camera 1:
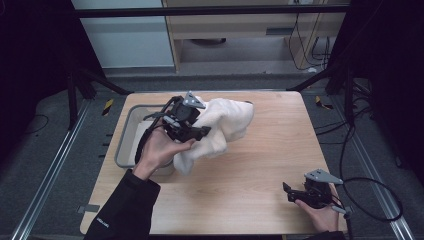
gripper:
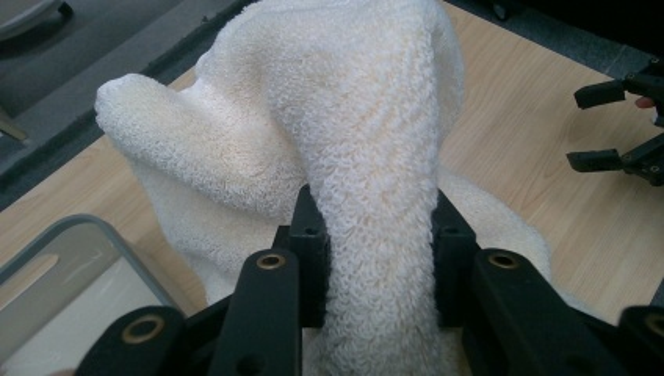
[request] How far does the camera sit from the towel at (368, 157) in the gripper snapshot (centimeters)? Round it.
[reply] Approx. 8 centimeters
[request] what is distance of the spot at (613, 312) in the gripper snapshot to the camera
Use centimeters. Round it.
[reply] Approx. 31 centimeters
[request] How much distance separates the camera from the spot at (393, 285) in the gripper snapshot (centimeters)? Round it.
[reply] Approx. 7 centimeters
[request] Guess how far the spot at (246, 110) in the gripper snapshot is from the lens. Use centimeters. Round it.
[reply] Approx. 12 centimeters
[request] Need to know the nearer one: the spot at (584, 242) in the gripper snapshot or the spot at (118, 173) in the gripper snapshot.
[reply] The spot at (584, 242) in the gripper snapshot
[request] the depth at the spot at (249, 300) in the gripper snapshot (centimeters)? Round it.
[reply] Approx. 6 centimeters
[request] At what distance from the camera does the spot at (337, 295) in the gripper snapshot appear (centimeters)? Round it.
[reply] Approx. 8 centimeters
